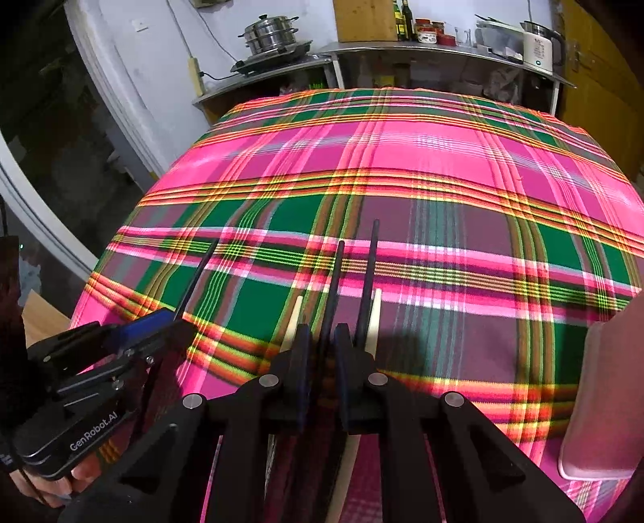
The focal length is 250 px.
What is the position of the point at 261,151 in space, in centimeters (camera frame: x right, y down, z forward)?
(-6.7, -13.7, 25.8)

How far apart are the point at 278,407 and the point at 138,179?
216.5cm

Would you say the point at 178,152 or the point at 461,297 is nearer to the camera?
the point at 461,297

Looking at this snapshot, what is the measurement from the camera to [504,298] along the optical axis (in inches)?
4.32

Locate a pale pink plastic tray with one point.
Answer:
(604, 394)

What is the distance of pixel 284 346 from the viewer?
13.0cm

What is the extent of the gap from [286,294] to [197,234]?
0.114 m

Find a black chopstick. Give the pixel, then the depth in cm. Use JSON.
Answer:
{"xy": [336, 278], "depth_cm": 14.4}

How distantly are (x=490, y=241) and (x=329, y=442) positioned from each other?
14.6cm

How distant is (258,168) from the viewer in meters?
0.235

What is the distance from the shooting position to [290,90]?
925 millimetres

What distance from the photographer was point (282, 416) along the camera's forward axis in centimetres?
6.6

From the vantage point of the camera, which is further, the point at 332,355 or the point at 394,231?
the point at 394,231

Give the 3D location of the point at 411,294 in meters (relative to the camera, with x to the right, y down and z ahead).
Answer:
(0.049, 0.013, 0.127)

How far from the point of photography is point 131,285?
193mm

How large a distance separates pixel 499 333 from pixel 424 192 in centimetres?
10.7

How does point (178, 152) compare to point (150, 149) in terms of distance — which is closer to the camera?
point (150, 149)

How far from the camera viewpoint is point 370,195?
0.558 ft

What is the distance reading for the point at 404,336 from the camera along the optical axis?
116 mm
